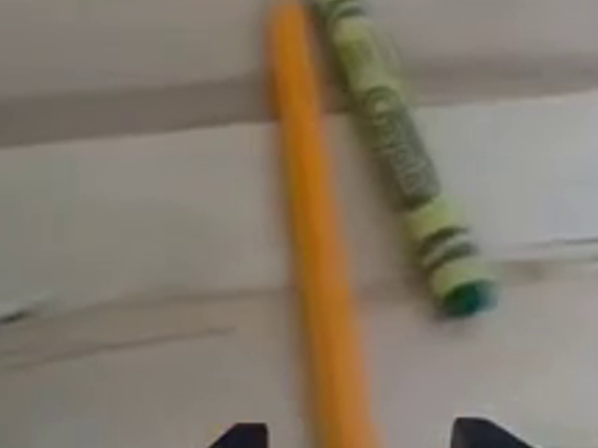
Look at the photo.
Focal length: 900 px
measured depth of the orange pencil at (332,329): 14.8 cm
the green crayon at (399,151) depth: 17.6 cm
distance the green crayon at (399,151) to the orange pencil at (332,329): 4.4 cm
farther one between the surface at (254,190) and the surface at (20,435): the surface at (254,190)
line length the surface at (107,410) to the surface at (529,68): 13.2 cm
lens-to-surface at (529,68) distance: 21.7 cm
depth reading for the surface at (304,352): 15.2 cm
